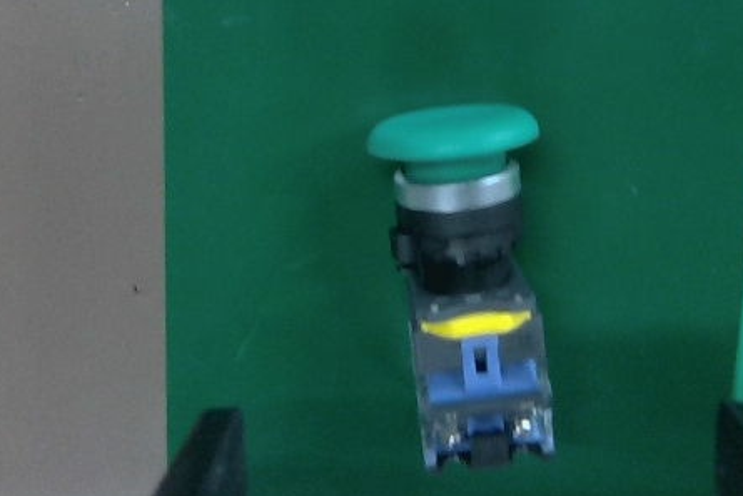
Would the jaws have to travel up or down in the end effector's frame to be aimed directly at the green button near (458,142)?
Move the gripper up.
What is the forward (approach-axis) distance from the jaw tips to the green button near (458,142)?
1.6 cm more.
